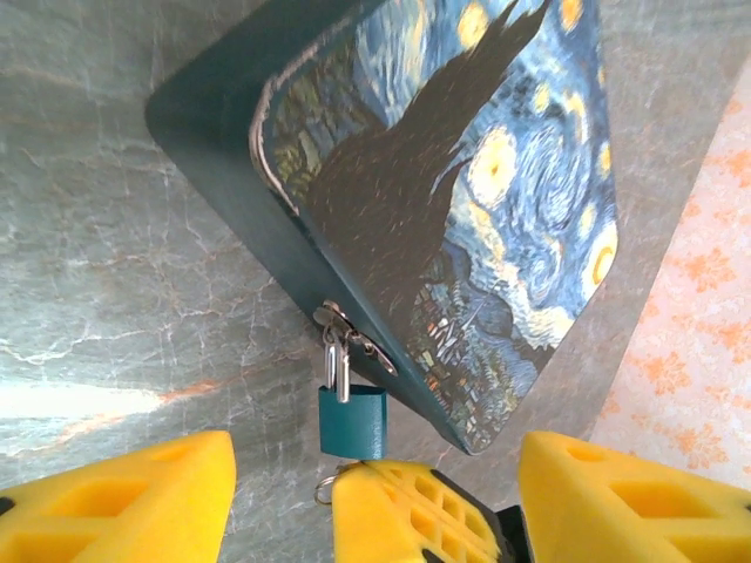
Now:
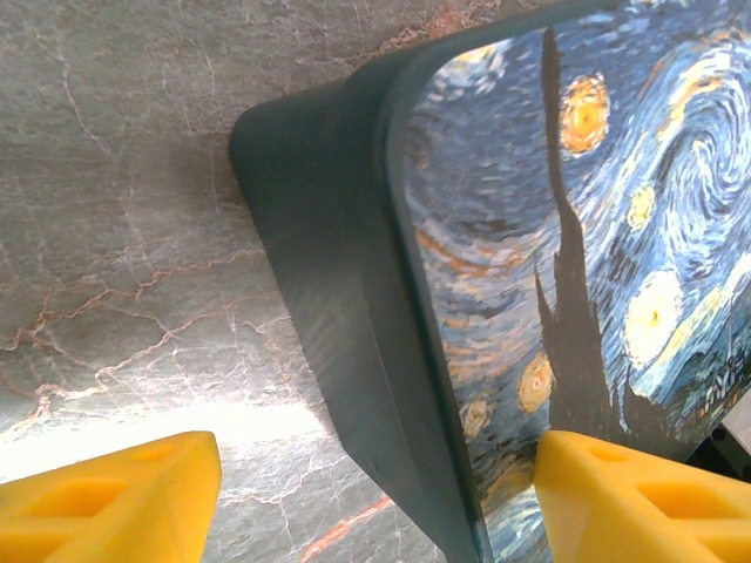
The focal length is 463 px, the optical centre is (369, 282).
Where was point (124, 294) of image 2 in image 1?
out of view
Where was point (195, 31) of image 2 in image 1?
out of view
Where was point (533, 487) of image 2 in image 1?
moved
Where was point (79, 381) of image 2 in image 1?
out of view
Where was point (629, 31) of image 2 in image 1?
out of view
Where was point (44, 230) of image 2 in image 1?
out of view
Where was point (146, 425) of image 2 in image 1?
out of view
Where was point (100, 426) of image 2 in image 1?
out of view
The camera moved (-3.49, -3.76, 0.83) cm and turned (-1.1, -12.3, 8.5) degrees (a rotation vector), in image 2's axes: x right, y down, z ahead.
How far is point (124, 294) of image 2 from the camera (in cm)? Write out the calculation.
Same point in image 1: out of view, so can't triangulate
Estimated depth ~ 11.3 cm
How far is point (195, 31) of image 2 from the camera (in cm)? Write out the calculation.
Same point in image 1: out of view, so can't triangulate
Estimated depth ~ 10.8 cm
